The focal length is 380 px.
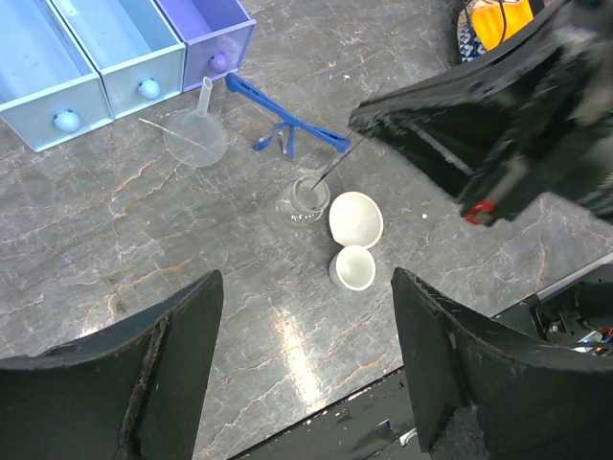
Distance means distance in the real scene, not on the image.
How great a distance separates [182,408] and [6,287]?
29.3cm

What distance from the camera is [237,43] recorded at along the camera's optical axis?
0.370 metres

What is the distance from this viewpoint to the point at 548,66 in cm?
14.0

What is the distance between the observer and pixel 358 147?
0.460 m

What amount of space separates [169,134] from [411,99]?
0.890ft

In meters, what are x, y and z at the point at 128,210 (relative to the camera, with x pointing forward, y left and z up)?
(0.349, 0.171, 0.020)

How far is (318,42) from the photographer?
47.3cm

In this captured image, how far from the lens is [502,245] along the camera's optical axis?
0.511m

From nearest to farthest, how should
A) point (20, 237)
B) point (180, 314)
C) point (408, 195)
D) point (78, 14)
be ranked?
point (180, 314) → point (20, 237) → point (78, 14) → point (408, 195)

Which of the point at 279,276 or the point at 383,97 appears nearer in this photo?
the point at 383,97

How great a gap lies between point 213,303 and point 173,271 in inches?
9.36

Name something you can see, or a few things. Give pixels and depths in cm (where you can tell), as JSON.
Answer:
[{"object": "grey marbled counter", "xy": [145, 249], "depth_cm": 34.7}, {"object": "thin rod", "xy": [335, 166], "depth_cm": 44.0}, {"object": "small clear beaker", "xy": [305, 200]}]

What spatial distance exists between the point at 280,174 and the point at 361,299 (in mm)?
164

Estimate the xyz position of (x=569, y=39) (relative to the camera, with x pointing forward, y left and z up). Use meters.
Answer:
(0.127, -0.089, 0.066)

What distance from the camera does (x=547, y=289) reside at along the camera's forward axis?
52.4 cm

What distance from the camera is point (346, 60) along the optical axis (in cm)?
48.3

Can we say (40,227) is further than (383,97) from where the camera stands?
Yes

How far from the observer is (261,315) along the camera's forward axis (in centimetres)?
37.2
